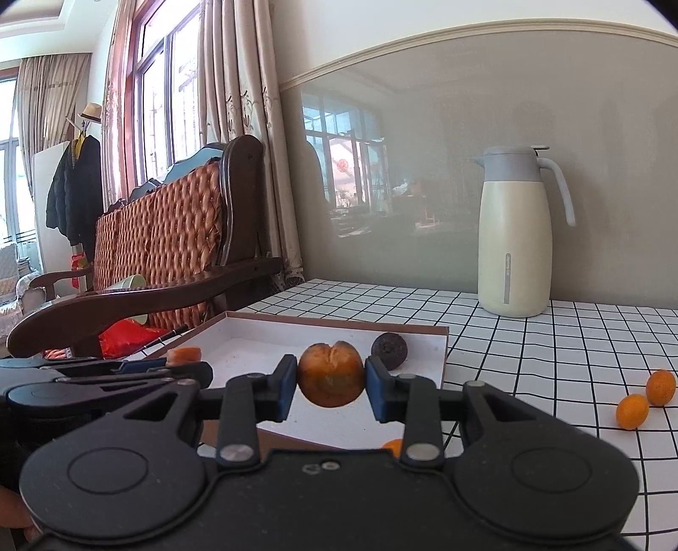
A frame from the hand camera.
The spot at pixel (316, 18) lies at roughly 25.5 inches from the camera.
Measured from the camera, the spot at pixel (213, 127) is 33.1 inches away.
The spot at pixel (119, 160) and the spot at pixel (216, 522) are 86.4 inches apart.
The estimated depth of the spot at pixel (216, 522) from the camera is 1.5 inches.
